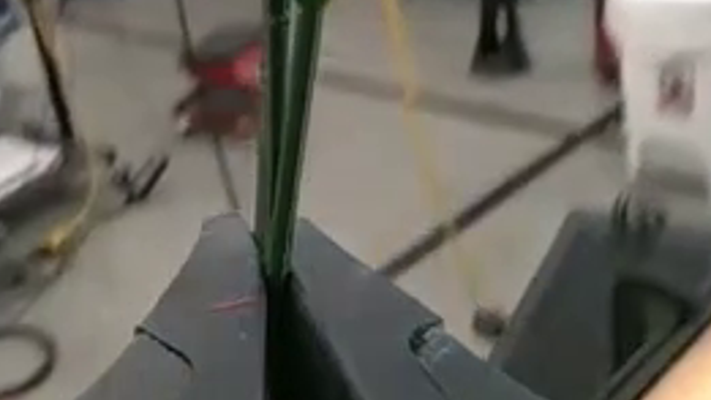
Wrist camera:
Query: nearer the camera? pixel (595, 123) or pixel (159, 34)
[1] pixel (595, 123) [2] pixel (159, 34)
Result: 1
Query: Depth of pixel (64, 317) from the viewer?
[1] 0.95 m [2] 0.59 m [3] 2.45 m [4] 1.52 m
Result: 3
Query: Distance of pixel (668, 74) from the lens?
[1] 25.36 m [2] 2.53 m [3] 11.77 m [4] 5.46 m
Result: 2
Query: What's the distance to pixel (88, 240) from the camera position?
[1] 2.80 m [2] 5.44 m
Result: 1
Query: Can you tell how far pixel (355, 376) is from the camera?
[1] 0.15 m [2] 0.07 m [3] 0.03 m
Result: 2
Query: depth from camera for pixel (668, 25)
[1] 2.43 m [2] 3.53 m
Result: 1
Query: need distance pixel (668, 25) to pixel (668, 74)
[1] 0.15 m [2] 0.03 m [3] 0.01 m [4] 0.07 m
Result: 1
